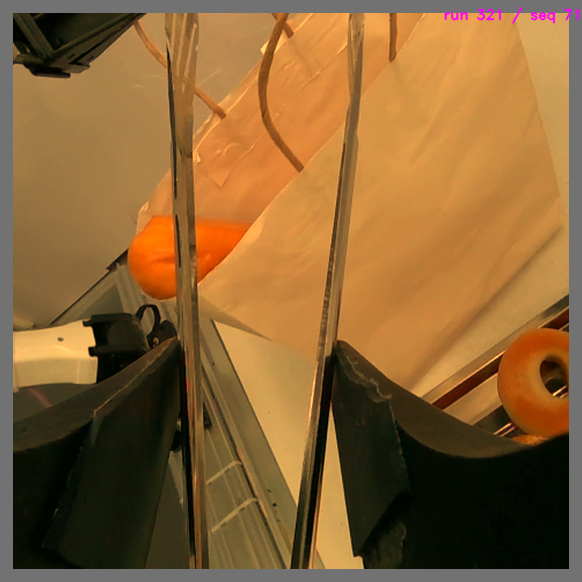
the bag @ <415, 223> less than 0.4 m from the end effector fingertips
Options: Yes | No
Yes

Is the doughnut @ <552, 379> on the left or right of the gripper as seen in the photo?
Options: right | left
right

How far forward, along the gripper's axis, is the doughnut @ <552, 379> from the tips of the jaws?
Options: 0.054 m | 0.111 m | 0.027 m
0.111 m

